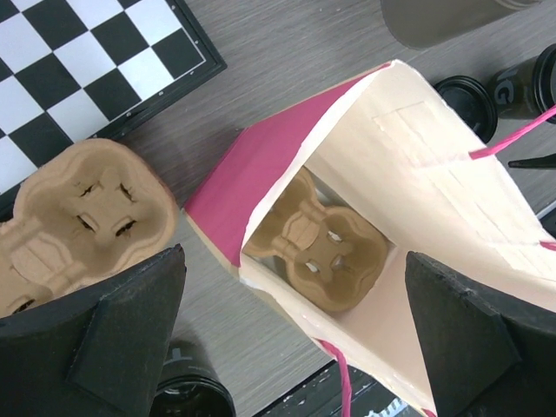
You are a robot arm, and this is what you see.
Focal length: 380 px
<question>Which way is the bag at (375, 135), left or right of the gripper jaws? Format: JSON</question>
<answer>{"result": "right"}</answer>
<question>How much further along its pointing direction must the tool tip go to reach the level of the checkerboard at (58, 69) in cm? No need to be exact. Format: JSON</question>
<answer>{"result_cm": 22}</answer>
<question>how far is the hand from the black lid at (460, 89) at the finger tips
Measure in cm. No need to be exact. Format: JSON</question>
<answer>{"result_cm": 41}</answer>
